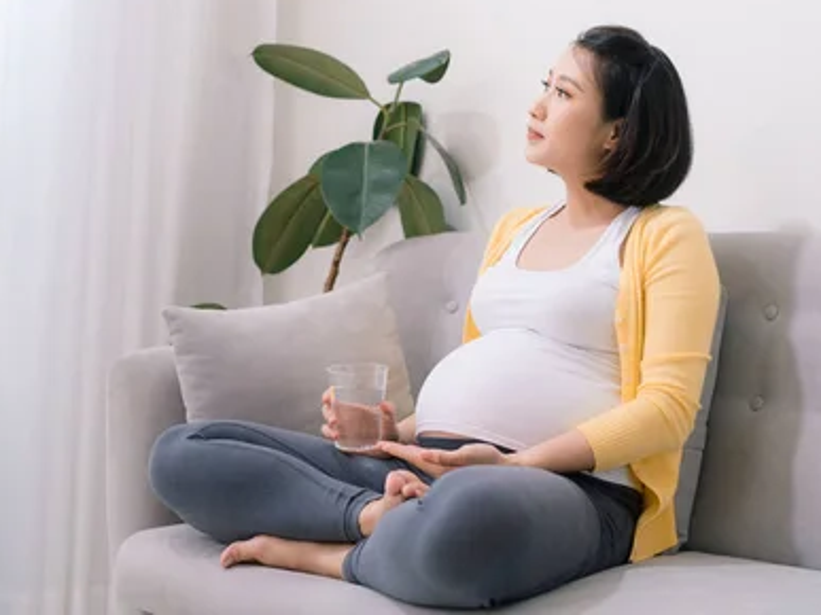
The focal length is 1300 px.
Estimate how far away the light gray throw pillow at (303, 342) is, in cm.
199.1
